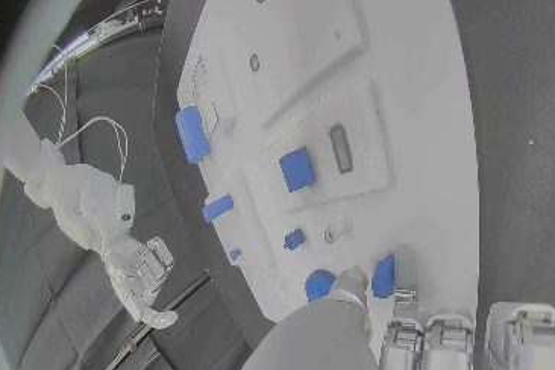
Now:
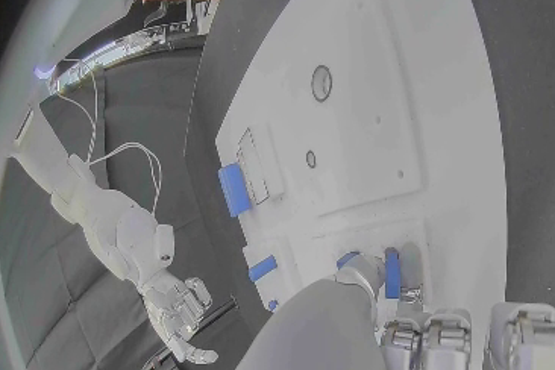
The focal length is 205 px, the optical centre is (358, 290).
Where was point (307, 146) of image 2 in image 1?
[250, 50]
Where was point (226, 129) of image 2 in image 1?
[185, 77]
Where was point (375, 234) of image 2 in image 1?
[318, 116]
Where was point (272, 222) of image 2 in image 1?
[227, 156]
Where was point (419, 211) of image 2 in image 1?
[364, 77]
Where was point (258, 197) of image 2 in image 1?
[209, 127]
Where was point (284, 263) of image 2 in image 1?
[240, 199]
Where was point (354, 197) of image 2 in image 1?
[295, 84]
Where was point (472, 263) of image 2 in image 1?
[433, 121]
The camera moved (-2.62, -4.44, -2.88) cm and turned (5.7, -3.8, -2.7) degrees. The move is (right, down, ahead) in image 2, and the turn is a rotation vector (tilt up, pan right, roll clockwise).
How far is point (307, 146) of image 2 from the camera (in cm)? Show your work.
In image 1: (250, 50)
Lens distortion: too large to triangulate
Depth by eye: about 15.7 cm
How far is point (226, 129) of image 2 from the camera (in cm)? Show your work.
In image 1: (185, 77)
Lens distortion: too large to triangulate
Depth by eye: about 25.1 cm
